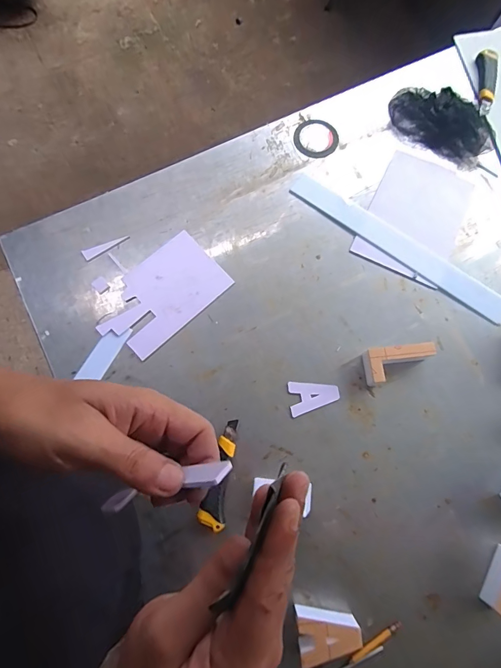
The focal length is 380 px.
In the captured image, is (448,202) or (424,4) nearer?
(448,202)

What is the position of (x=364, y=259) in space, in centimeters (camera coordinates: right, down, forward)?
(21.2, -13.8, 69.4)

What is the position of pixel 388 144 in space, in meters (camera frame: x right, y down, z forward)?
(0.280, -0.385, 0.764)

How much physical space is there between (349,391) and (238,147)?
51.7cm

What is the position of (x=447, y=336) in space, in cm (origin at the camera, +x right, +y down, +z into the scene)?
(34.6, 0.4, 65.7)

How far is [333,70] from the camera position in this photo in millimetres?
1768

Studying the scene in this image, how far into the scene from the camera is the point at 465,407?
2.057 feet

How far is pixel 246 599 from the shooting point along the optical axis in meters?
0.18

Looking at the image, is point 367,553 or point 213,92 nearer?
point 367,553

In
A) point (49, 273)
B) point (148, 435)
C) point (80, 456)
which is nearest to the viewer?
point (80, 456)

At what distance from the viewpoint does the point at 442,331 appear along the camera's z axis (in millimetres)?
660

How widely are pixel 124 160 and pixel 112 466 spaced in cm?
173.0

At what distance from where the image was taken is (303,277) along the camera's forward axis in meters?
0.69

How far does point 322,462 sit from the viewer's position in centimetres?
59.9

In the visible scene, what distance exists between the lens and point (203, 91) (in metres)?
1.79

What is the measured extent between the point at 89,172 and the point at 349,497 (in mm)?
1718

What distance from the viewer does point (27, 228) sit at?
715 mm

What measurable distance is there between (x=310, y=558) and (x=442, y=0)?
212.0 centimetres

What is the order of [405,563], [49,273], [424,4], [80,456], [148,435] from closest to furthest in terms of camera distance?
[80,456]
[148,435]
[405,563]
[49,273]
[424,4]

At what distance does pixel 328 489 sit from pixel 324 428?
0.09 meters

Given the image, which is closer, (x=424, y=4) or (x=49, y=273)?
(x=49, y=273)

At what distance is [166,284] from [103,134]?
142.2 cm

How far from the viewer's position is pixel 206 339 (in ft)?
2.15
